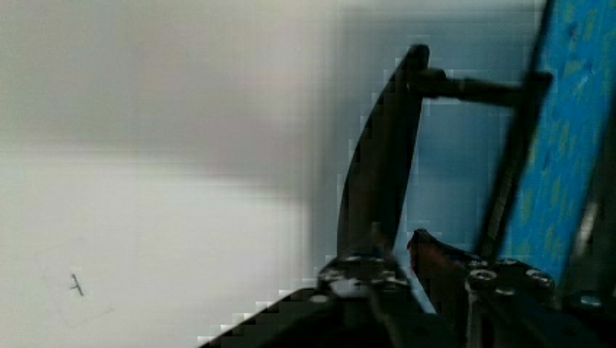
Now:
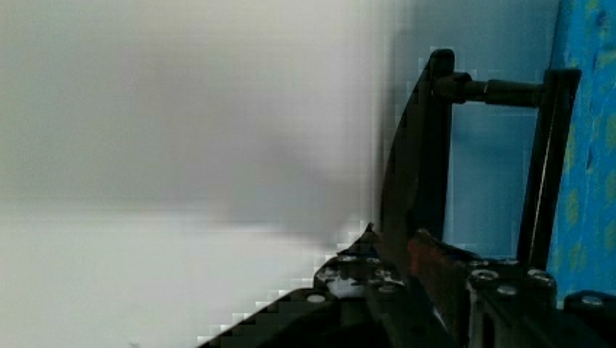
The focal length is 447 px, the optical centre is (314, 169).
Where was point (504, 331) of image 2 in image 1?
on the gripper
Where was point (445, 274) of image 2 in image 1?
on the gripper
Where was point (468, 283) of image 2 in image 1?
on the gripper
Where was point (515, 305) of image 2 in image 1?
on the gripper
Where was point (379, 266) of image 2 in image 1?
on the gripper
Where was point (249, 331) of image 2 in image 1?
on the gripper
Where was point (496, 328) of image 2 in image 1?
on the gripper
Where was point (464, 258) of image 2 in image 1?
on the gripper
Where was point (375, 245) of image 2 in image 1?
on the gripper
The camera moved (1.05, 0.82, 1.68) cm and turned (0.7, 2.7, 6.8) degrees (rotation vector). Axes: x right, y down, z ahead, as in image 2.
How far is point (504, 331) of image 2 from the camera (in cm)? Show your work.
In image 1: it moves with the camera, so can't triangulate
Depth by eye ≈ 9.8 cm
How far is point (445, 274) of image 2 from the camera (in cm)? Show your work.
In image 1: it moves with the camera, so can't triangulate
Depth by eye ≈ 13.9 cm
